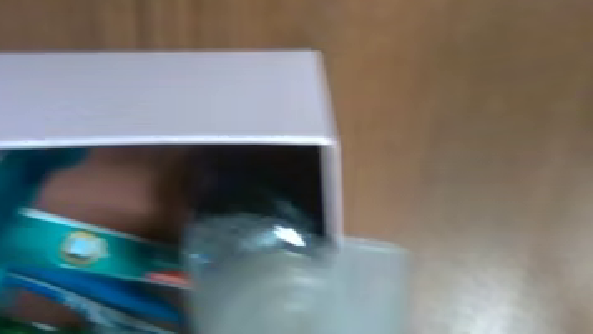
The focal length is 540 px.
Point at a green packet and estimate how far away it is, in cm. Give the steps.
Position in the image: (55, 241)
Opposite edges: (96, 272), (102, 228)
Span in the image = sqrt((102 - 96)**2 + (272 - 228)**2) = 44 px
True span ~ 2.1 cm
Depth = focal length * true span / span in the image = 540 * 2.1 / 44 = 25.8 cm
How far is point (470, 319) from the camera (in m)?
0.330
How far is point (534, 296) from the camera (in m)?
0.325
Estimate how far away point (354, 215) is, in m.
0.276
